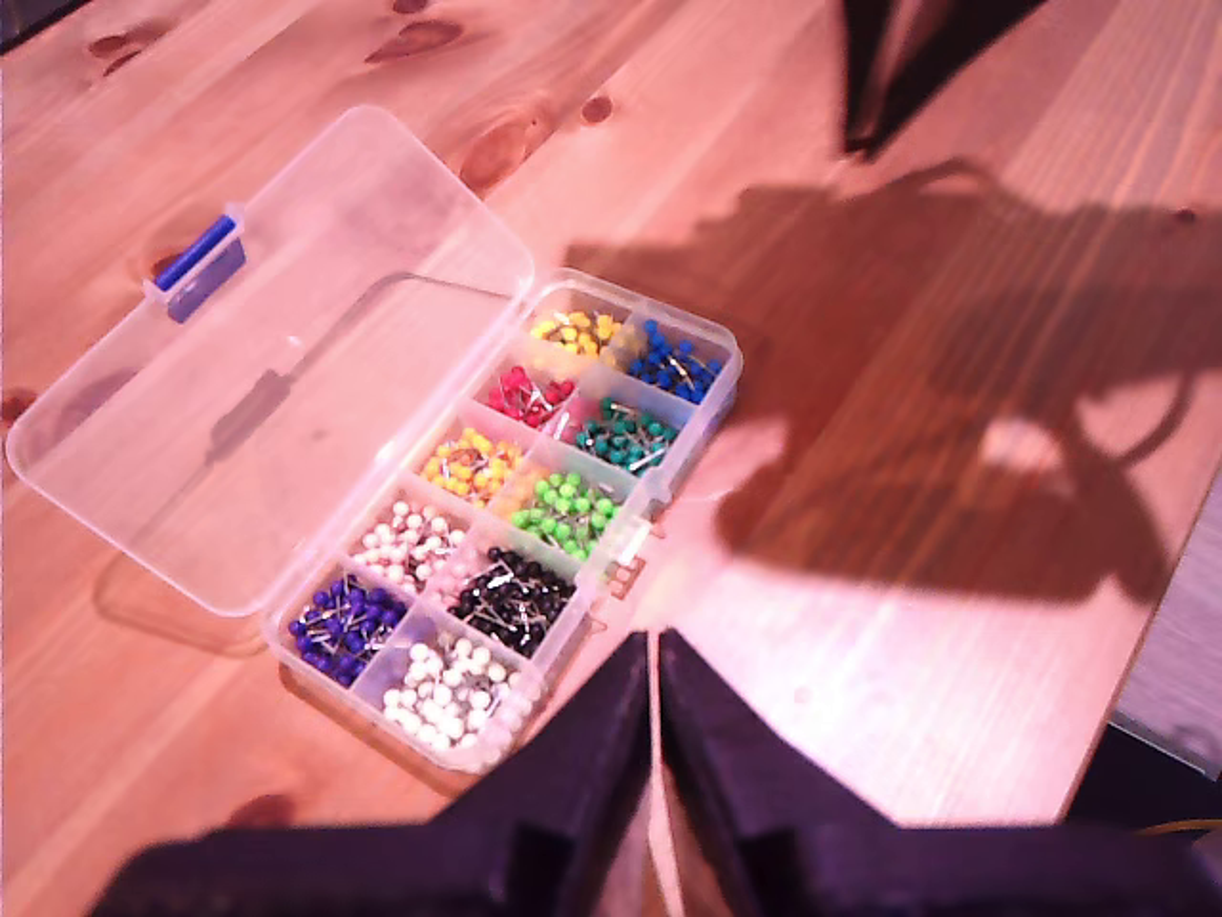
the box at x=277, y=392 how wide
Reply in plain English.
It measures about 4.9 inches.

